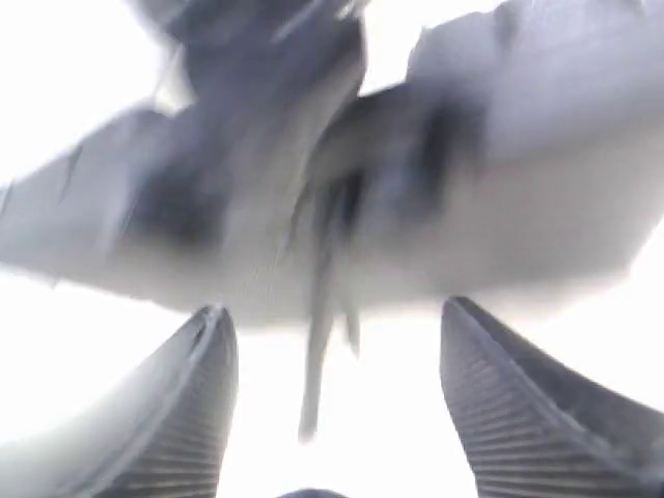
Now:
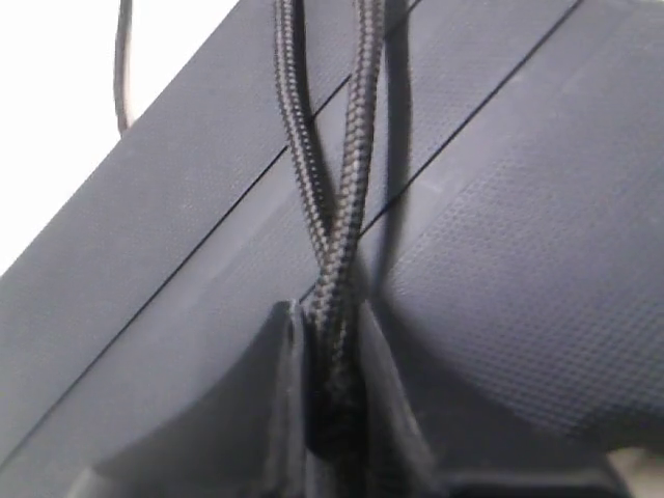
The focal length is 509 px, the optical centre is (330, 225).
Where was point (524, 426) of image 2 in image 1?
on the gripper
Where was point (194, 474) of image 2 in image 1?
on the gripper
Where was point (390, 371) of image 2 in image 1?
on the gripper
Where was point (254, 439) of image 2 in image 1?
on the gripper
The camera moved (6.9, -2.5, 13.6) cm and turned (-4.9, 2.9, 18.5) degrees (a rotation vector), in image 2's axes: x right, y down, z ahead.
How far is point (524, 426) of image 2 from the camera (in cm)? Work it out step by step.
Same point in image 1: it moves with the camera, so can't triangulate
Estimated depth ≈ 6.5 cm
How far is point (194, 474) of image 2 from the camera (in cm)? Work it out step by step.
Same point in image 1: it moves with the camera, so can't triangulate
Estimated depth ≈ 5.3 cm
